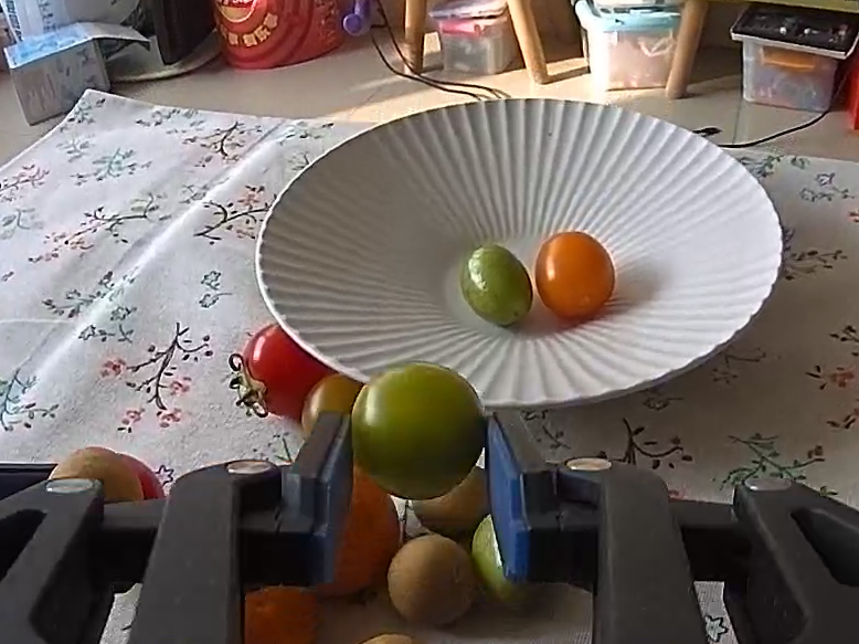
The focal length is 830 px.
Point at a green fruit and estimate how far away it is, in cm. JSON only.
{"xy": [420, 418], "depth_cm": 13.5}
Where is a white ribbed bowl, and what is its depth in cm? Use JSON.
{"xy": [364, 243], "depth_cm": 34.9}
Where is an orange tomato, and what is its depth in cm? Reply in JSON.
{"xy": [573, 273], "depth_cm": 30.9}
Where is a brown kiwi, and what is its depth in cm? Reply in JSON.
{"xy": [432, 582], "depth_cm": 21.2}
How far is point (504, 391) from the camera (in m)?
0.251
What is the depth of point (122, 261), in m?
0.399
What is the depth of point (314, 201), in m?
0.354
